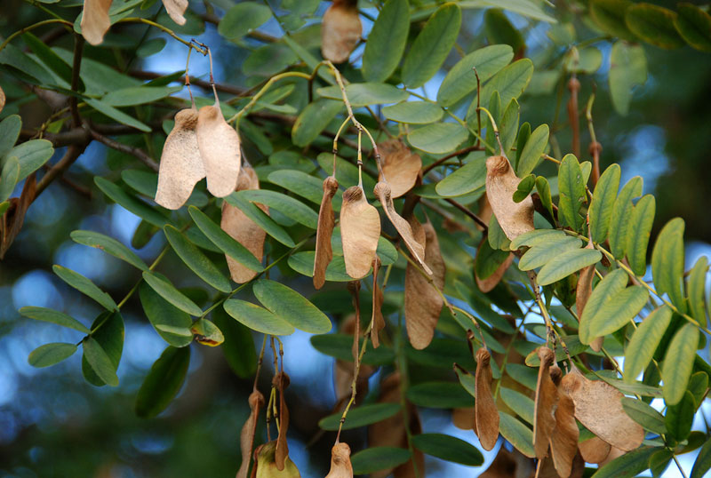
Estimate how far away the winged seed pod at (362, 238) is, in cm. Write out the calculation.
Edges: (360, 186), (360, 280)
Actual size ~ 4.6 cm
Apparent size = 280 - 186 = 94 px
Focal length ~ 2770 px
Distance = focal length * actual size / apparent size = 2770 * 4.6 / 94 = 135.6 cm
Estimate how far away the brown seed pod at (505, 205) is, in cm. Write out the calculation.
Edges: (487, 158), (526, 233)
Actual size ~ 4.2 cm
Apparent size = sqrt((526 - 487)**2 + (233 - 158)**2) = 85 px
Distance = focal length * actual size / apparent size = 2770 * 4.2 / 85 = 136.9 cm
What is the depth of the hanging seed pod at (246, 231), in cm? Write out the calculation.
Edges: (241, 168), (255, 277)
Actual size ~ 5.8 cm
Apparent size = sqrt((255 - 241)**2 + (277 - 168)**2) = 110 px
Distance = focal length * actual size / apparent size = 2770 * 5.8 / 110 = 146.1 cm
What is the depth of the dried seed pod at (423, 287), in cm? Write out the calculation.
Edges: (428, 221), (419, 349)
Actual size ~ 6.7 cm
Apparent size = sqrt((428 - 419)**2 + (349 - 221)**2) = 128 px
Distance = focal length * actual size / apparent size = 2770 * 6.7 / 128 = 145.0 cm
